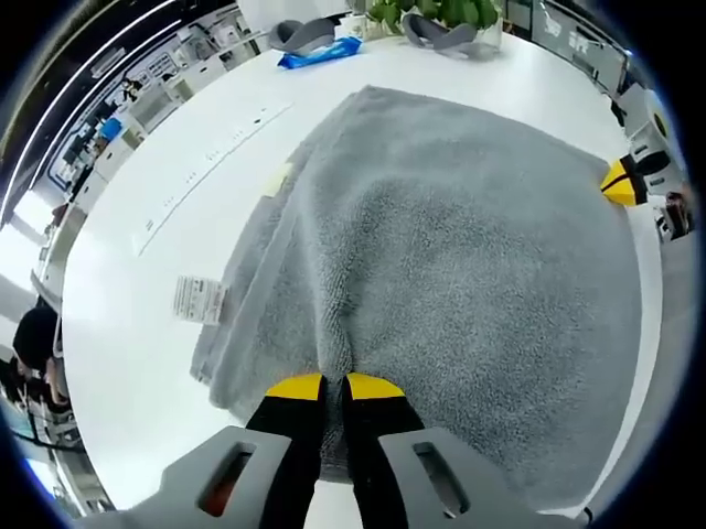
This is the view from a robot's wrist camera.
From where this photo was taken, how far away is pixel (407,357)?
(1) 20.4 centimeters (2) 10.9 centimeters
(2) 10.9 centimeters
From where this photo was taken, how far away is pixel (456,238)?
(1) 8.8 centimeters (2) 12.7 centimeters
(2) 12.7 centimeters
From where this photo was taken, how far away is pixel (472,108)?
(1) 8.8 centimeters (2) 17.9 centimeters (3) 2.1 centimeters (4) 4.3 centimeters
(2) 17.9 centimeters
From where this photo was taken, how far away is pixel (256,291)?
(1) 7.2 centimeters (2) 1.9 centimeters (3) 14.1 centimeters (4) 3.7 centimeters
(3) 14.1 centimeters
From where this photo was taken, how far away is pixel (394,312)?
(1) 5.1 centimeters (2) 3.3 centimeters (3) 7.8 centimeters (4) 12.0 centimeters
(4) 12.0 centimeters
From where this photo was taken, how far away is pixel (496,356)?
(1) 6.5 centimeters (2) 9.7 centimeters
(2) 9.7 centimeters
